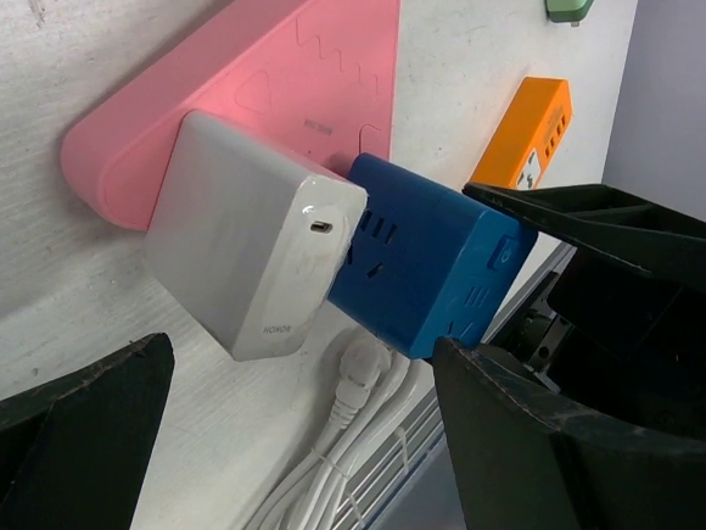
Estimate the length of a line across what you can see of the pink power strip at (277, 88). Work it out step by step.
Actual size: about 12.7 cm
Opposite edges: (62, 150), (396, 55)
Size in pixels = sqrt((396 - 62)^2 + (150 - 55)^2) = 347 px
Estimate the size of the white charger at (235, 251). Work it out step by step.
Actual size: about 5.6 cm
Opposite edges: (203, 325), (282, 148)
Size in pixels = sqrt((282 - 203)^2 + (325 - 148)^2) = 194 px
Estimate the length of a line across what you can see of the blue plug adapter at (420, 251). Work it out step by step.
Actual size: about 5.7 cm
Opposite edges: (379, 338), (450, 189)
Size in pixels = sqrt((450 - 379)^2 + (338 - 189)^2) = 165 px
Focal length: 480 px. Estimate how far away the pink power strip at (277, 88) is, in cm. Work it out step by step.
Depth = focal length * actual size / size in pixels = 480 * 12.7 / 347 = 17.6 cm
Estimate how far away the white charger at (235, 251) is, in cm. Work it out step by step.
Depth = focal length * actual size / size in pixels = 480 * 5.6 / 194 = 13.9 cm
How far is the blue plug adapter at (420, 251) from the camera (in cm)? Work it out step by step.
Depth = focal length * actual size / size in pixels = 480 * 5.7 / 165 = 16.6 cm
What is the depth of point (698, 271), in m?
0.16
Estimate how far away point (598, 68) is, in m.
0.49
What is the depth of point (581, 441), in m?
0.07
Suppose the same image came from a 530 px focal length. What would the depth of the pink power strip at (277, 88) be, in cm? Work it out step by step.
Depth = focal length * actual size / size in pixels = 530 * 12.7 / 347 = 19.4 cm
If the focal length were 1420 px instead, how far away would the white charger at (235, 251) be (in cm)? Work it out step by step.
Depth = focal length * actual size / size in pixels = 1420 * 5.6 / 194 = 41.0 cm
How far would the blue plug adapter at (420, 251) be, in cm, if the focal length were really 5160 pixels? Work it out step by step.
Depth = focal length * actual size / size in pixels = 5160 * 5.7 / 165 = 178.3 cm
